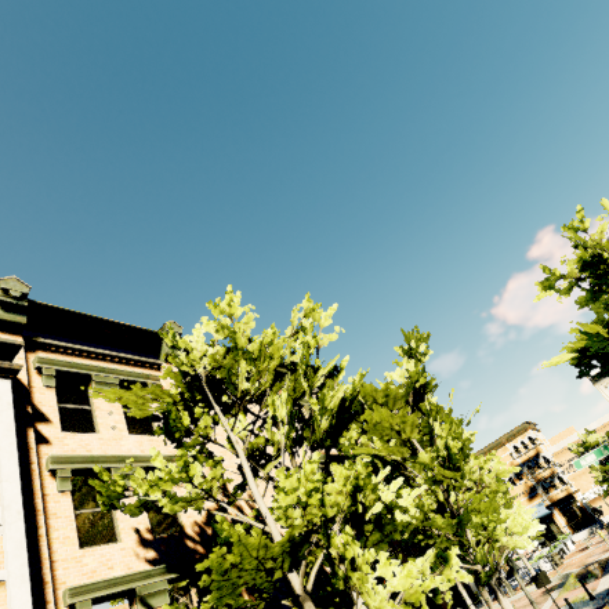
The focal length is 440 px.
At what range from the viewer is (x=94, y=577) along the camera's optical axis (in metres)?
9.08

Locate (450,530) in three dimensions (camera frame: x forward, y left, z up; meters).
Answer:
(12.91, -4.60, -7.16)

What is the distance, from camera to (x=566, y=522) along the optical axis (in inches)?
1700

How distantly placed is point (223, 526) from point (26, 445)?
16.2ft

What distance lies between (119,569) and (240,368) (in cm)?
537

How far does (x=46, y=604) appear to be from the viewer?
26.2 ft

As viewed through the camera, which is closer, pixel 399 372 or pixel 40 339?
pixel 40 339

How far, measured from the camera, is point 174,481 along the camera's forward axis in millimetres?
7391

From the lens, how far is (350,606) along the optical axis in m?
8.95

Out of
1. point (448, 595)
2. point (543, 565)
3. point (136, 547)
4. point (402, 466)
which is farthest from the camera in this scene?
point (543, 565)

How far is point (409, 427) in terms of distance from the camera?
14855mm

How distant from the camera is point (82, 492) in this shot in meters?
10.4

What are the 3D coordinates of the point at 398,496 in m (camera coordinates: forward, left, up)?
(8.59, -1.94, -3.99)

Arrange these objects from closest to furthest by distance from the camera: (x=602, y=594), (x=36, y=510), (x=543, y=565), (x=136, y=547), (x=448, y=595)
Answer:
(x=448, y=595), (x=36, y=510), (x=136, y=547), (x=602, y=594), (x=543, y=565)

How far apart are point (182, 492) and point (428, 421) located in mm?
8813

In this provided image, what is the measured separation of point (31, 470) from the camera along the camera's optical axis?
965cm

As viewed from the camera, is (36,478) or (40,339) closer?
(36,478)

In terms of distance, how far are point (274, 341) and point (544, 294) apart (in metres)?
8.82

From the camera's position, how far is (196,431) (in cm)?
954

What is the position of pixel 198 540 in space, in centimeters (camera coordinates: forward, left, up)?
(1144, 288, -649)

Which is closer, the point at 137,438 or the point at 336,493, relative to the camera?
the point at 336,493

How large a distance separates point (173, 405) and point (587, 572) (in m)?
26.9

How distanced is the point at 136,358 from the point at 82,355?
1.67 m
